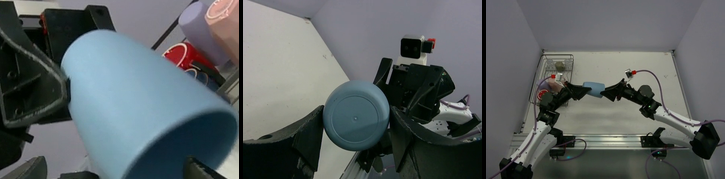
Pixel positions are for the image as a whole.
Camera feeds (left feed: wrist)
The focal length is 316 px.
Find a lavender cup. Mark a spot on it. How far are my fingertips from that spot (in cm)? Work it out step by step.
Where the fingertips would meet: pixel (112, 159), depth ≈ 14.9 cm
Lavender cup: pixel (199, 25), depth ≈ 53.0 cm
Ahead = object depth - fingertip depth = 53.0 - 14.9 = 38.1 cm
Right of the fingertips ≈ 14.3 cm
Down from the fingertips ≈ -18.1 cm
Straight-line distance = √(ahead² + right² + down²) = √(38.1² + 14.3² + (-18.1)²) = 44.5 cm
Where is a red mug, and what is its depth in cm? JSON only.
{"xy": [185, 57], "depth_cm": 52.1}
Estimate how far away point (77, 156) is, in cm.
81.1
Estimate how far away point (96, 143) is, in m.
0.16
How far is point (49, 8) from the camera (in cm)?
27.5
